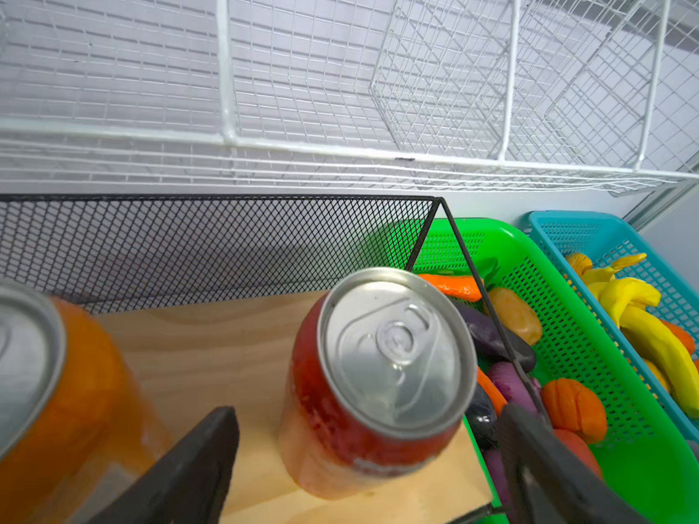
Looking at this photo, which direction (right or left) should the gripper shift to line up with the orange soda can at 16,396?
Left.
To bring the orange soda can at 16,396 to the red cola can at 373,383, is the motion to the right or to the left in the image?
Right.
